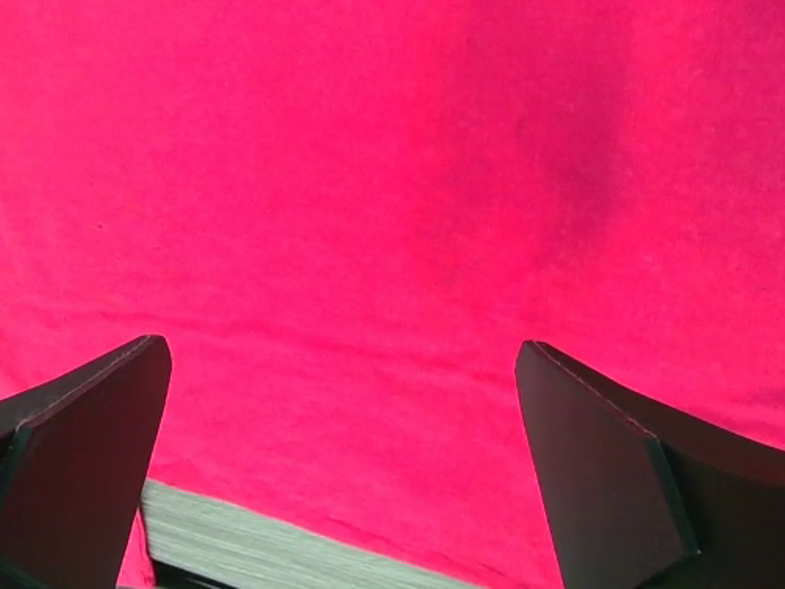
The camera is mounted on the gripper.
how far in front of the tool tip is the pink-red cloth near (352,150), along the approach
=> 13.8 cm
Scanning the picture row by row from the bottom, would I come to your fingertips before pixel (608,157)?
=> yes
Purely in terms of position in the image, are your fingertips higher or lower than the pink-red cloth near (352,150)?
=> lower
